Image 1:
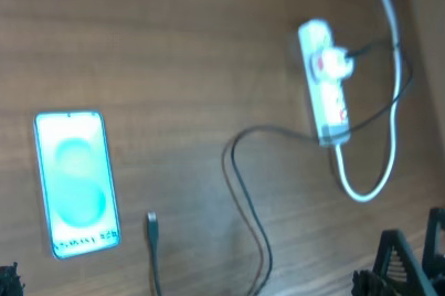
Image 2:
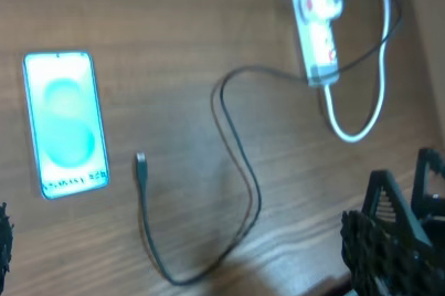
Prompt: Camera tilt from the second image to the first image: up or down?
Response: up

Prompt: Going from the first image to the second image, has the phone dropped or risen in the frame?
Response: risen

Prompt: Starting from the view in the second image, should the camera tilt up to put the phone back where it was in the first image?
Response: yes

